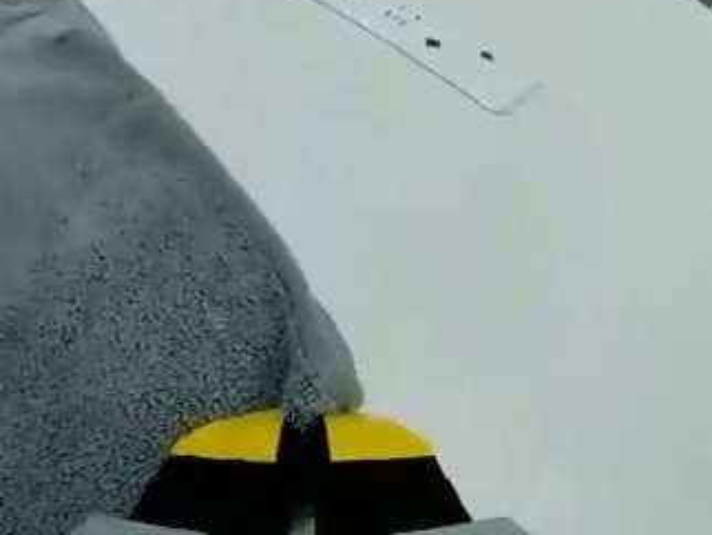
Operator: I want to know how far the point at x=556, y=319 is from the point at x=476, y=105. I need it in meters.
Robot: 0.114
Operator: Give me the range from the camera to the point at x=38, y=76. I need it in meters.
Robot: 0.161
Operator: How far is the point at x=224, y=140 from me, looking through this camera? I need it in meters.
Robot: 0.177
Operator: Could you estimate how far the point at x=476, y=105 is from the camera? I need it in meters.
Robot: 0.216
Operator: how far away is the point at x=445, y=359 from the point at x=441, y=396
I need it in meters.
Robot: 0.013
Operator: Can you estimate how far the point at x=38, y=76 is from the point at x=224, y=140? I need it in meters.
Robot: 0.096
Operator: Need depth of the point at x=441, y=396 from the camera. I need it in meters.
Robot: 0.139
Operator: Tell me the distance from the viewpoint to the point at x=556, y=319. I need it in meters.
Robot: 0.160
